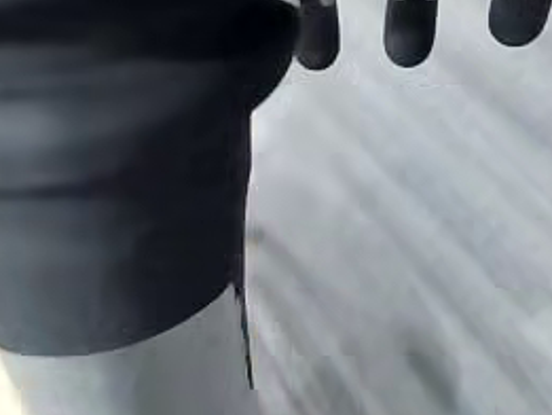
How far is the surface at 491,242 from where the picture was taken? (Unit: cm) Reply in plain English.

The surface at 491,242 lies at roughly 68 cm from the camera.

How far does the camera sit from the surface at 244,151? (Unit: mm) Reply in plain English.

The surface at 244,151 has a depth from the camera of 68 mm.

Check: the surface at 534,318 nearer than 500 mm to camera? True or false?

false

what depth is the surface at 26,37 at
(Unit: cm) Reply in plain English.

In camera coordinates, the surface at 26,37 has a depth of 5 cm.

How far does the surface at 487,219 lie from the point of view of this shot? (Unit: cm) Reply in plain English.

The distance between the lens and the surface at 487,219 is 69 cm.

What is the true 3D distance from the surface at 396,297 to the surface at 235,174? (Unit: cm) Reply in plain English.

Measured in 3D, the distance from the surface at 396,297 to the surface at 235,174 is 69 cm.

